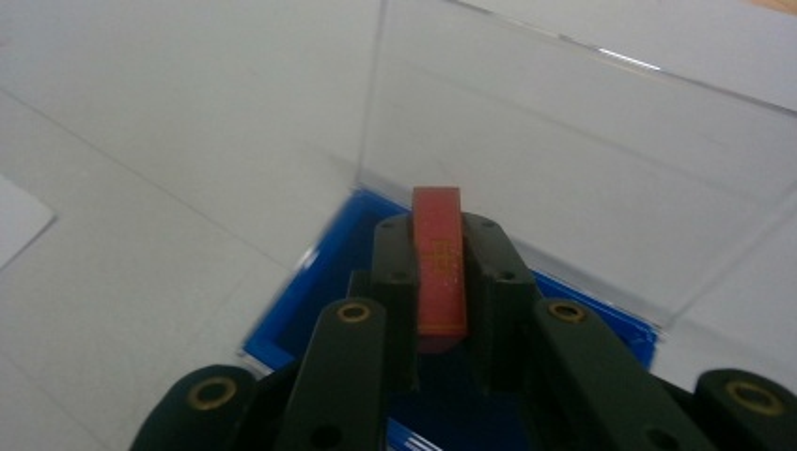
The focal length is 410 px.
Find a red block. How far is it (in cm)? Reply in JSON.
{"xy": [435, 202], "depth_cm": 10.3}
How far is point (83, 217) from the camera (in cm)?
19.8
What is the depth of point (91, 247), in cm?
19.1
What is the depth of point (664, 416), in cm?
4.9
